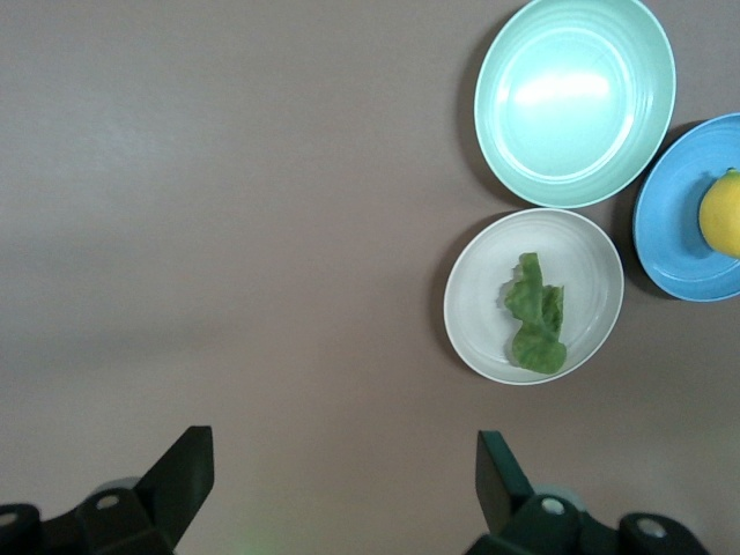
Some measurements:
the lettuce at x=538, y=330 to the point at x=131, y=158 straight line - 438 mm
estimated depth of the lettuce at x=538, y=330 - 469 mm
the point at x=327, y=253 compared to the point at x=465, y=485, nearer - The point at x=327, y=253
Distance (the point at x=556, y=23, the point at x=641, y=205) - 200 mm
measured distance the point at x=265, y=64 to the point at x=327, y=253 - 188 mm
straight-line distance the point at x=335, y=491 to the point at x=465, y=485 - 164 mm
the point at x=265, y=64 depth - 411 mm
distance from camera to the point at x=131, y=158 - 421 mm
